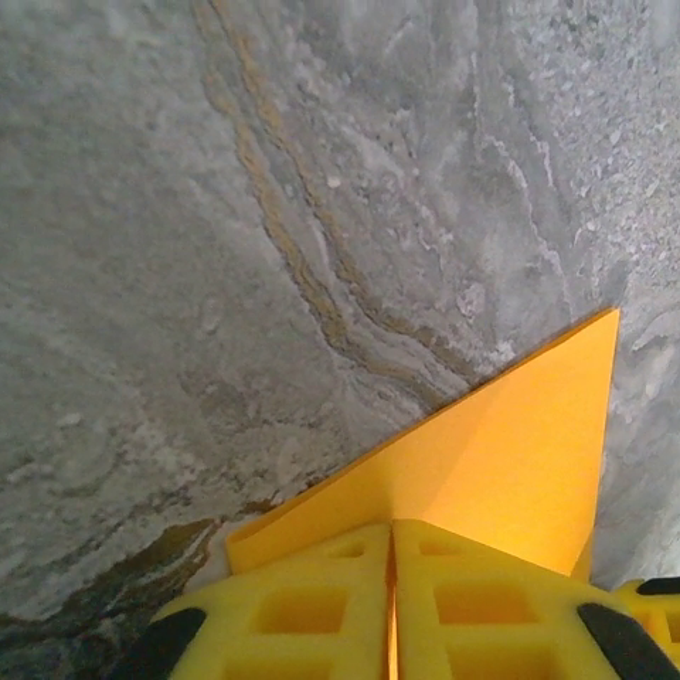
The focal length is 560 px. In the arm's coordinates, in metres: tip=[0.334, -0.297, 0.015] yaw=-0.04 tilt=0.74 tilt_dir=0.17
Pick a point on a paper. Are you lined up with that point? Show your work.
Paper: pixel (513, 455)
Spot straight below the gripper: (383, 548)
Error right in the image: about 0.035 m
Error up in the image: about 0.005 m
Image right, in the arm's axes = (cos(yaw), sin(yaw)) = (cos(-0.04), sin(-0.04)) = (0.999, -0.040)
Image up, in the arm's axes = (-sin(yaw), cos(yaw)) = (0.040, 0.999)
Move = error right * image right + error up * image up = 0.035 * (0.999, -0.040) + 0.005 * (0.040, 0.999) = (0.035, 0.004) m
Target = tip + move = (0.334, -0.297) + (0.035, 0.004) = (0.369, -0.293) m
Distance to move = sqrt(0.035^2 + 0.004^2) = 0.035 m
Lined up (within 0.02 m)? 0.035 >= 0.02, so no
